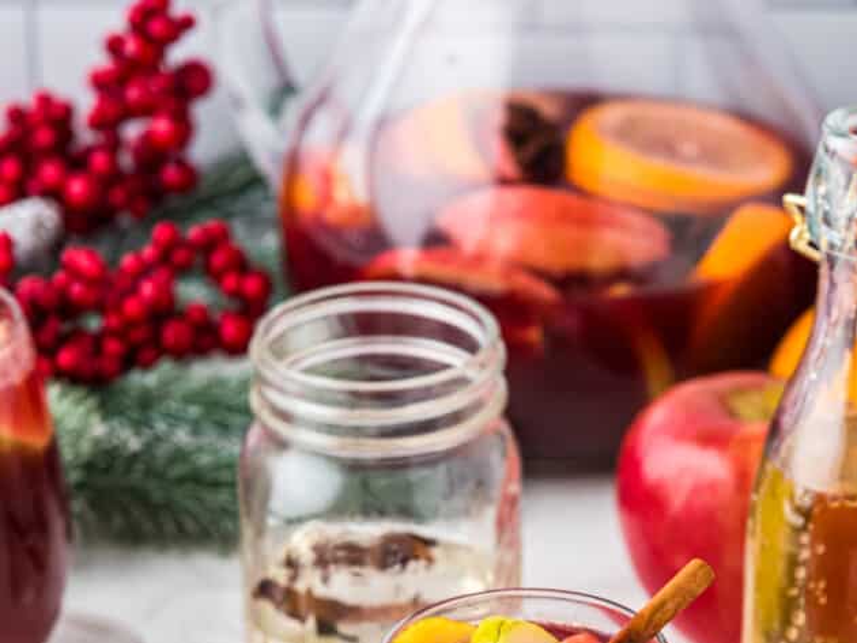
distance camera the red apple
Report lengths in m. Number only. 0.938
